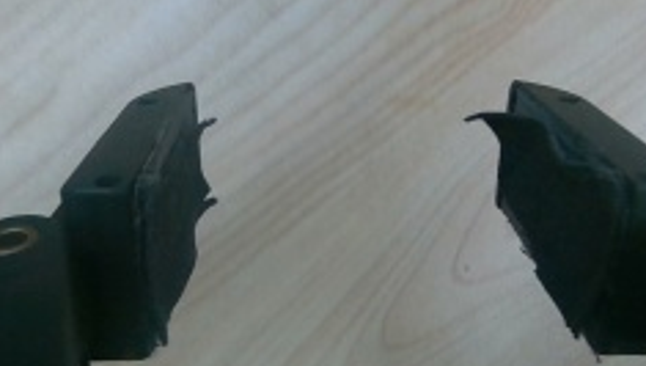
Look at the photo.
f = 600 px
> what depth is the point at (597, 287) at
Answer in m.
0.081 meters
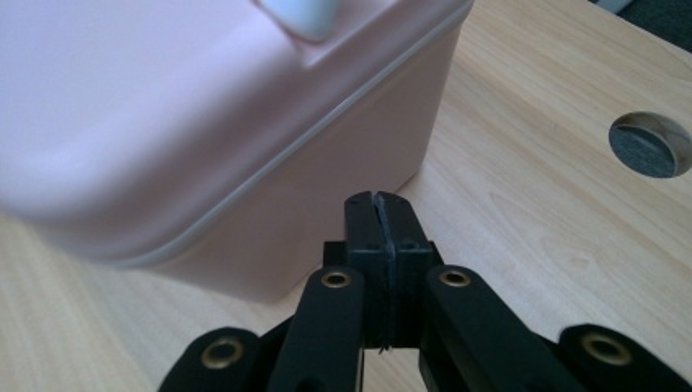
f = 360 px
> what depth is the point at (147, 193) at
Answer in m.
0.090 meters
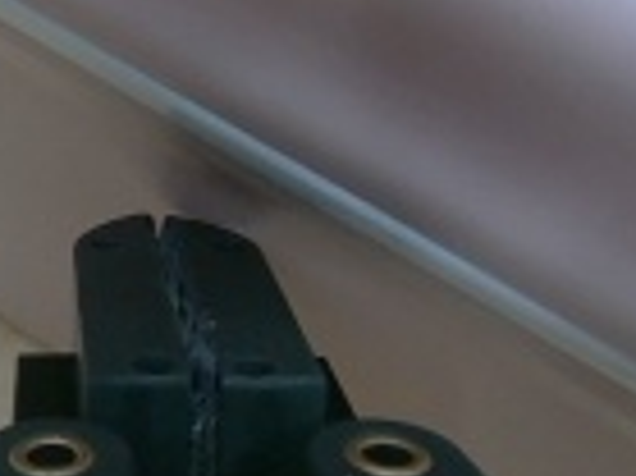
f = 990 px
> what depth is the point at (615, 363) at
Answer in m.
0.092 meters
